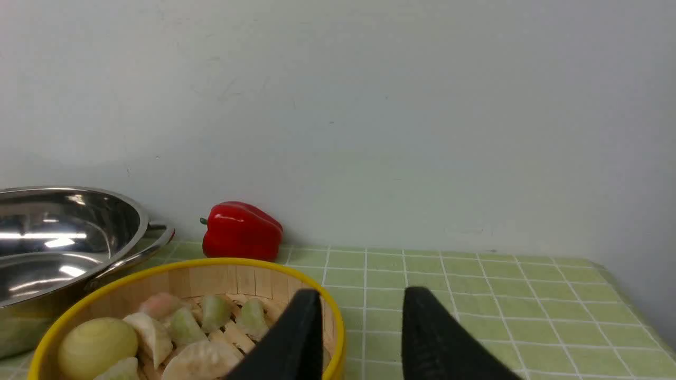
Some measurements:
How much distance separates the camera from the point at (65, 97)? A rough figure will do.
The depth at the point at (65, 97) is 21 inches.

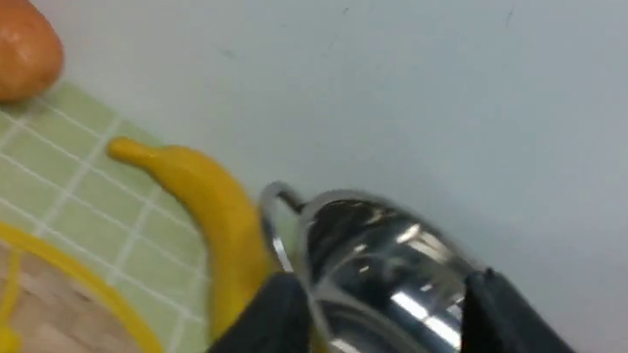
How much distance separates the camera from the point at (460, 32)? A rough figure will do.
The depth at the point at (460, 32) is 21 inches.

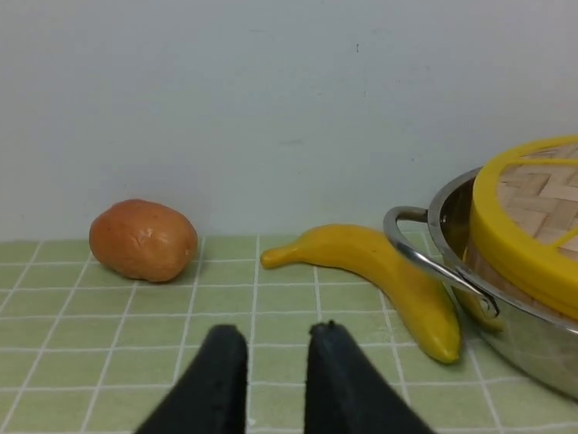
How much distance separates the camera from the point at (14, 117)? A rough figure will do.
The depth at the point at (14, 117) is 21 inches.

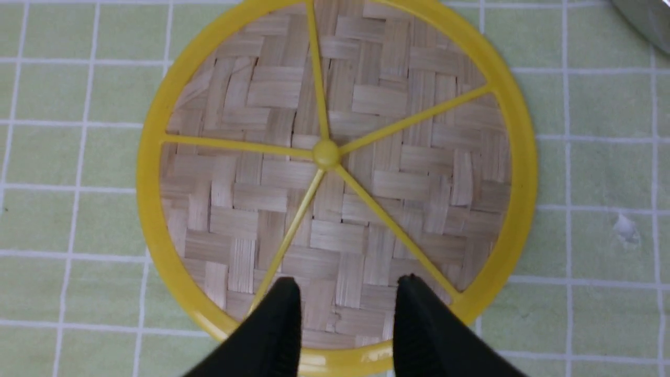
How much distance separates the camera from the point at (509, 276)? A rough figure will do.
The depth at the point at (509, 276) is 10 inches.

